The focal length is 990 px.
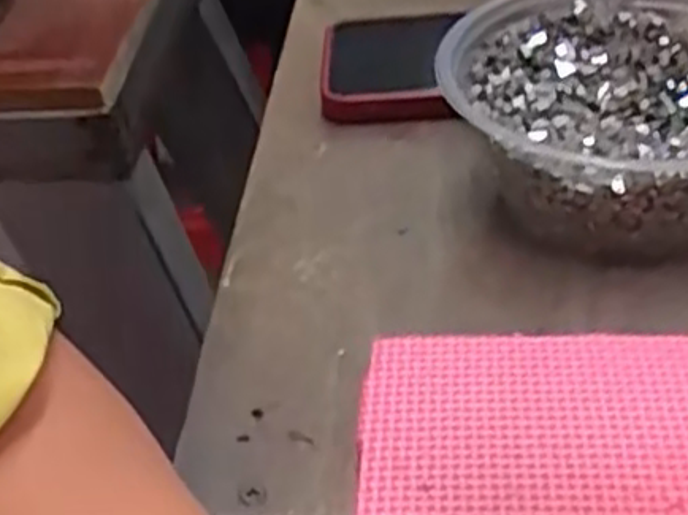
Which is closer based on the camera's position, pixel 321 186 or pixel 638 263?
pixel 638 263

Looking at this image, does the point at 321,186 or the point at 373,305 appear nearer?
the point at 373,305

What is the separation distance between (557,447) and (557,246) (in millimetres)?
109

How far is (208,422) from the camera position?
329 millimetres

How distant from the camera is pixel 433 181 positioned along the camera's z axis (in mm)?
409

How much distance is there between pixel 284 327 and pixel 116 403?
0.09 m

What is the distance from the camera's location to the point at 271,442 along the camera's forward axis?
0.32 m

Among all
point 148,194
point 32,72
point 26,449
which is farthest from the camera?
point 148,194

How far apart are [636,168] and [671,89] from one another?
0.09 metres

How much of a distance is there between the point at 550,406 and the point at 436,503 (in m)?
0.05

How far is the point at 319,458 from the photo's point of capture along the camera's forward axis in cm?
31.3

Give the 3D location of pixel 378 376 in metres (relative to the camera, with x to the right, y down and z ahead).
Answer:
(0.011, 0.038, 0.319)

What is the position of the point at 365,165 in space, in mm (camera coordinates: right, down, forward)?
(9, -40, 431)

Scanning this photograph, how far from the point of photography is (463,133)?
1.457 feet

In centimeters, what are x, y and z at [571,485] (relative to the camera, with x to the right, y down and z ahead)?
(6.4, 6.4, 27.8)

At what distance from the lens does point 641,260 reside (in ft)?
1.20

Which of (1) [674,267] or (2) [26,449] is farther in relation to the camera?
(1) [674,267]

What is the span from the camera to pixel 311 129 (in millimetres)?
464

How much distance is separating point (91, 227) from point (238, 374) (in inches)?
13.75

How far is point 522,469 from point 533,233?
122 mm

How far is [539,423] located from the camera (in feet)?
0.97

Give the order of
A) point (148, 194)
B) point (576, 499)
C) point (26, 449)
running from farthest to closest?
point (148, 194), point (576, 499), point (26, 449)

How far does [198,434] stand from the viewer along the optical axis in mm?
326
